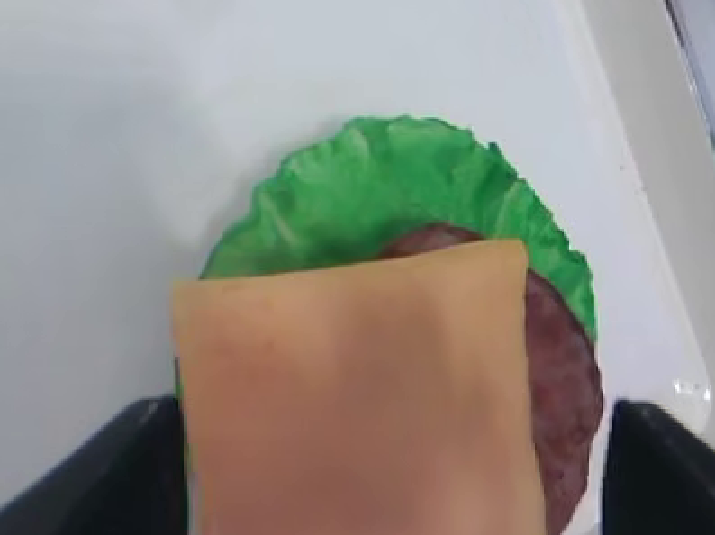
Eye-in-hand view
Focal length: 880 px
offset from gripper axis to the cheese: 6 mm to the left, then 29 mm down
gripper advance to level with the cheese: 35 mm
